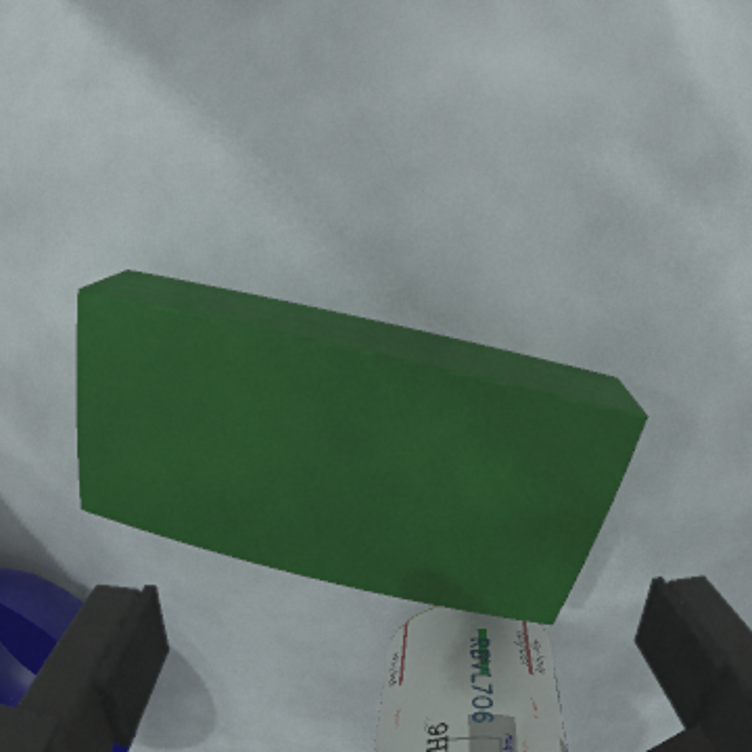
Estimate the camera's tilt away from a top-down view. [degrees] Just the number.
21
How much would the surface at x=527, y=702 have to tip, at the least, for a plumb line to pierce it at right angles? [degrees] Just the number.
90
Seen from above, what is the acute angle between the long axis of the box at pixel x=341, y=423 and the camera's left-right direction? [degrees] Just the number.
12
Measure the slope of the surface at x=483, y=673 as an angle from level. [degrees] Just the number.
90
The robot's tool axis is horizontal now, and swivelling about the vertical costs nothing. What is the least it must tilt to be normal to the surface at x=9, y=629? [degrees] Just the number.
90
